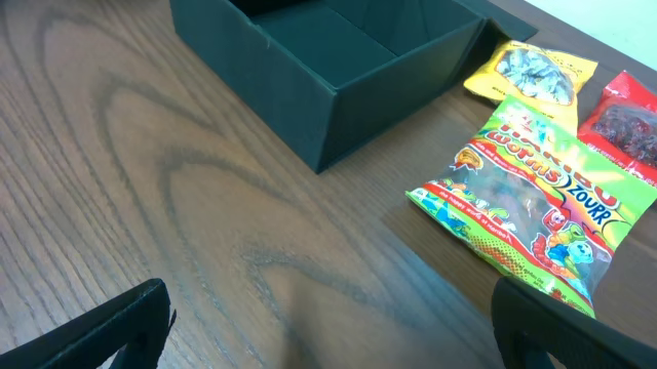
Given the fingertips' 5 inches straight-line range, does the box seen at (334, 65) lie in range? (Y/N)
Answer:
N
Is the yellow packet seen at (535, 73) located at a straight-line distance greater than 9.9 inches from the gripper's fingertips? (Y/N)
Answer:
Y
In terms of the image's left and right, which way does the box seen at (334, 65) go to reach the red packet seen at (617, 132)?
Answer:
right
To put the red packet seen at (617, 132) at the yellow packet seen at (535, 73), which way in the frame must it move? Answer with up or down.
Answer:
up
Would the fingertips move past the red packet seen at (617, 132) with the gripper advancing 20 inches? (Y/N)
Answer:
Y
